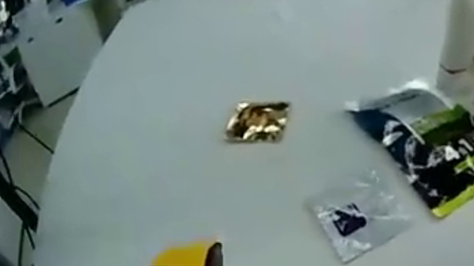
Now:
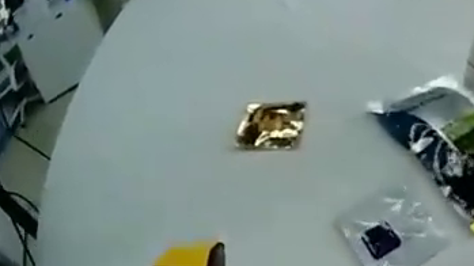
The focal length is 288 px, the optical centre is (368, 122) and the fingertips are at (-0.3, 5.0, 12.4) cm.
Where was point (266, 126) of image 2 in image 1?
[253, 122]
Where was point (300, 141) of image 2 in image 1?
[283, 136]
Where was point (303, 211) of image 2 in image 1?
[281, 195]
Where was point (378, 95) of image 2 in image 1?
[355, 96]
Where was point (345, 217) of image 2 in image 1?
[317, 200]
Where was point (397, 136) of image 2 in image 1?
[370, 131]
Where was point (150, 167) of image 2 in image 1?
[146, 160]
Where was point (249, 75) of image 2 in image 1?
[240, 78]
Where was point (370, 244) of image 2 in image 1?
[338, 223]
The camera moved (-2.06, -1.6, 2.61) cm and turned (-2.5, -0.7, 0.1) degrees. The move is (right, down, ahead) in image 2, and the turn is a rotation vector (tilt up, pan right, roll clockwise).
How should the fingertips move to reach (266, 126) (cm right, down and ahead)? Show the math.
Same point in image 1: (253, 122)
Lens distortion: small
With the camera's turn undone = (253, 122) rotated by (2.5, 0.7, -0.1) degrees = (257, 110)
Disparity in y = 110 - 126 = -16 px
Pixels from centre = 110 - 122 = -12 px
Depth = (focal length × move down - pixels from centre × move ahead) / disparity = (288 × (-1.6) - (-12) × 2.61) / (-16) = (-460.8 - (-31.32)) / (-16) = -429.48 / (-16) = 26.8 cm
Right of the camera ≈ -9.9 cm
Down from the camera ≈ 0.3 cm
From the fingertips = (right, down, depth) - fingertips = (-9.9, 0.3, 26.8) - (-0.3, 5.0, 12.4) = (-9.6, -4.7, 14.4) cm
Between the fingers? no
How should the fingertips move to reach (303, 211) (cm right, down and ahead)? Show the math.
Same point in image 1: (281, 195)
Lens distortion: small
With the camera's turn undone = (281, 195) rotated by (2.5, 0.7, -0.1) degrees = (286, 182)
Disparity in y = 182 - 211 = -29 px
Pixels from centre = 182 - 122 = 60 px
Depth = (focal length × move down - pixels from centre × move ahead) / disparity = (288 × (-1.6) - 60 × 2.61) / (-29) = (-460.8 - 156.6) / (-29) = -617.4 / (-29) = 21.3 cm
Right of the camera ≈ -5.0 cm
Down from the camera ≈ 6.9 cm
From the fingertips = (right, down, depth) - fingertips = (-5.0, 6.9, 21.3) - (-0.3, 5.0, 12.4) = (-4.7, 1.9, 8.9) cm
Between the fingers? no
